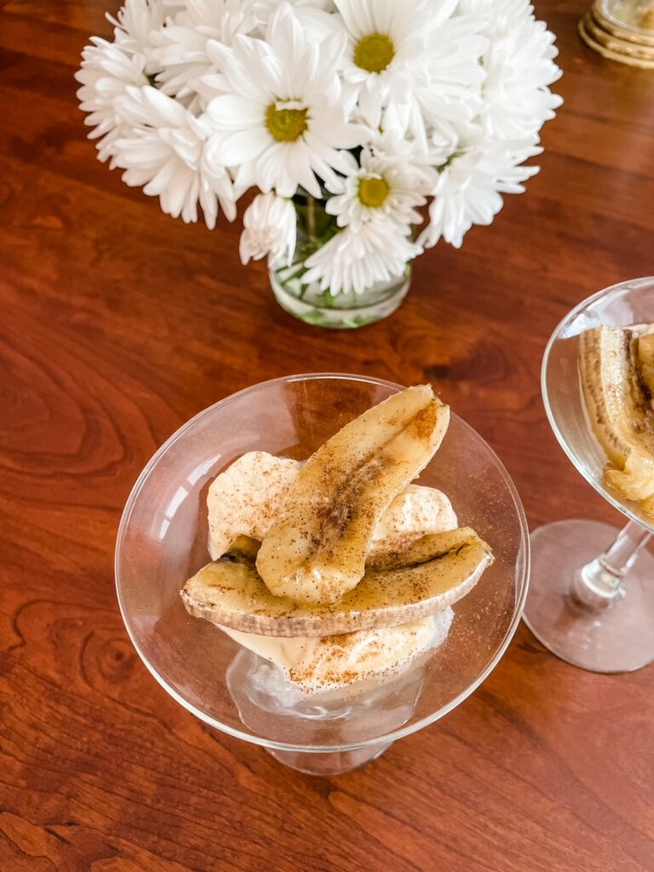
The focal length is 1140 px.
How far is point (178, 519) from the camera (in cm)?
37.7
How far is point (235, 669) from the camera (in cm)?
34.9
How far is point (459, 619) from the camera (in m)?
0.353
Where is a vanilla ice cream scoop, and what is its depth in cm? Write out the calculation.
Location: (348, 652)
Edge pixels: (227, 634), (444, 640)
Apparent size = √((444 - 227)² + (640 - 634)²) = 217 px
Actual size ≈ 6.5 cm
Distance from the camera = focal length · actual size / apparent size = 1140 · 6.5 / 217 = 34.1 cm
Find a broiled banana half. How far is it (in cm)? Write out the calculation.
Location: (359, 608)
Edge pixels: (189, 610), (482, 571)
Apparent size = √((482 - 189)² + (610 - 571)²) = 296 px
Actual size ≈ 8.7 cm
Distance from the camera = focal length · actual size / apparent size = 1140 · 8.7 / 296 = 33.5 cm
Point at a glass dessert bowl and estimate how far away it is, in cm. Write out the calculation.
Location: (249, 674)
Edge pixels: (123, 517), (507, 643)
Apparent size = √((507 - 123)² + (643 - 517)²) = 404 px
Actual size ≈ 12.5 cm
Distance from the camera = focal length · actual size / apparent size = 1140 · 12.5 / 404 = 35.3 cm
